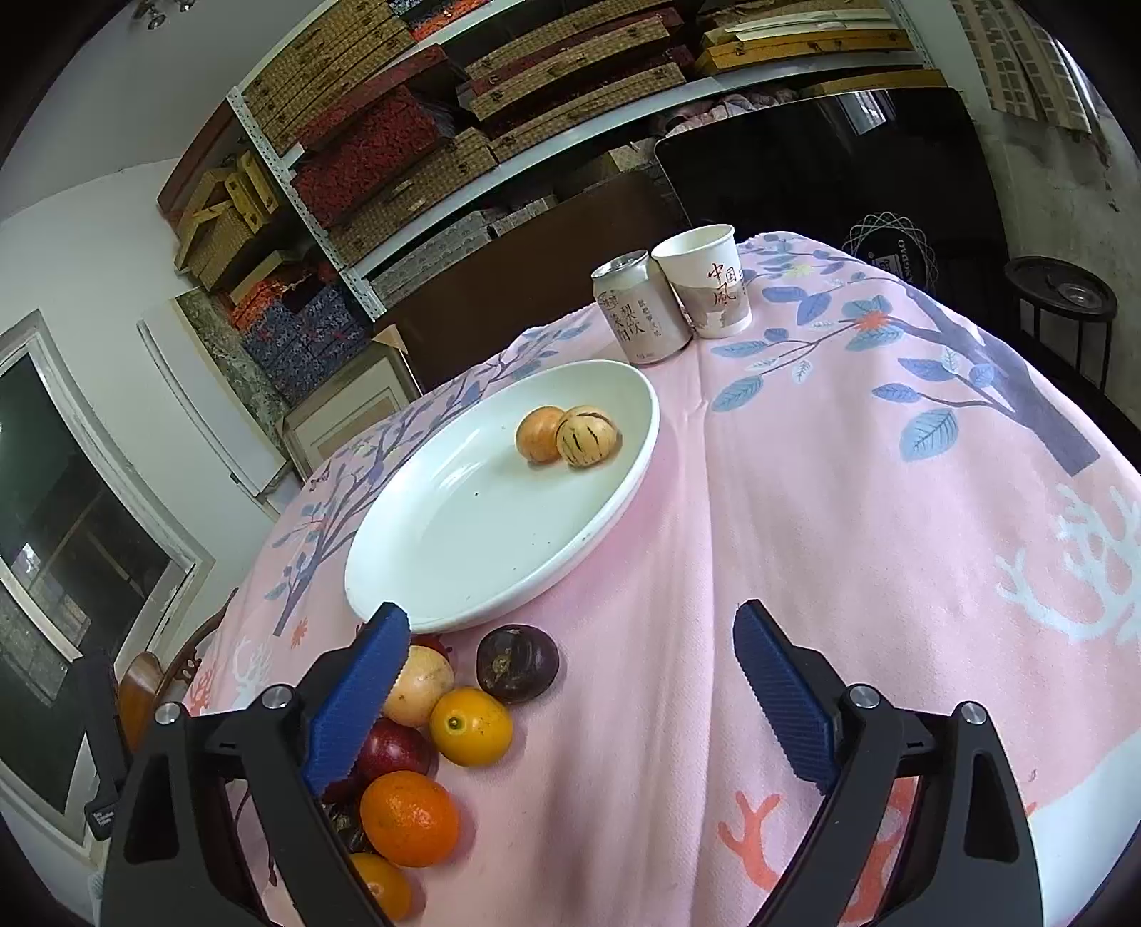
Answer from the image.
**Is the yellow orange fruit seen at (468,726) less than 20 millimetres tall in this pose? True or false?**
false

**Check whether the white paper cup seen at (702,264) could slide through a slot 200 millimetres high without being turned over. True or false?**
true

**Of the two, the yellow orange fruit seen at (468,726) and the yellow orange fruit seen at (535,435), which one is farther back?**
the yellow orange fruit seen at (535,435)

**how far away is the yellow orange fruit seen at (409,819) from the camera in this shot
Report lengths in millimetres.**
126 millimetres

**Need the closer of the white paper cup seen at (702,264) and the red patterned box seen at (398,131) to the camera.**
the white paper cup

